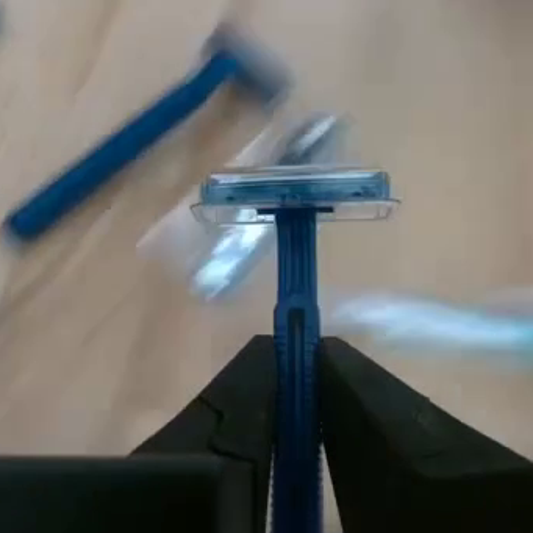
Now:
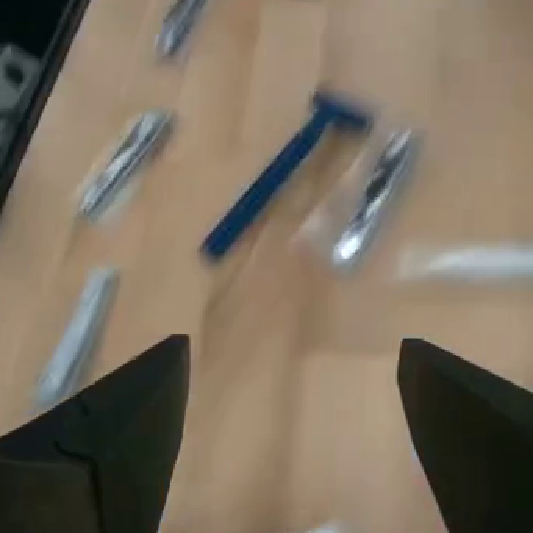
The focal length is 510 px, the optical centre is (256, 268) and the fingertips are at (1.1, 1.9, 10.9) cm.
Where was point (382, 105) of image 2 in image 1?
[293, 79]
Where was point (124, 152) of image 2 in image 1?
out of view
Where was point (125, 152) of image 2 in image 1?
out of view
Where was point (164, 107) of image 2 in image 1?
out of view
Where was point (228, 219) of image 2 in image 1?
[55, 188]
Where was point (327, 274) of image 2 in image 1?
[188, 295]
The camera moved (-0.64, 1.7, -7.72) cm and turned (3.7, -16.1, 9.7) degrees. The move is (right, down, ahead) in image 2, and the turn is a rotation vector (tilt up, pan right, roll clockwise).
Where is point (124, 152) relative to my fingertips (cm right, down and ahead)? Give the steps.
Match in image 1: out of view, so can't triangulate
Depth ≈ 30.0 cm
Right of the camera = (x - centre x) · depth / focal length = (124 - 256) · 30.0 / 510 = -7.8 cm
Down from the camera = (y - centre y) · depth / focal length = (152 - 268) · 30.0 / 510 = -6.8 cm
From the fingertips = (right, down, depth) - fingertips = (-7.8, -6.8, 30.0) - (1.1, 1.9, 10.9) = (-8.9, -8.7, 19.1) cm
Between the fingers? no
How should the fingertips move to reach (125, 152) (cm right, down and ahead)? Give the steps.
Match in image 1: out of view, so can't triangulate
Depth ≈ 30.0 cm
Right of the camera = (x - centre x) · depth / focal length = (125 - 256) · 30.0 / 510 = -7.7 cm
Down from the camera = (y - centre y) · depth / focal length = (152 - 268) · 30.0 / 510 = -6.8 cm
From the fingertips = (right, down, depth) - fingertips = (-7.7, -6.8, 30.0) - (1.1, 1.9, 10.9) = (-8.8, -8.7, 19.1) cm
Between the fingers? no
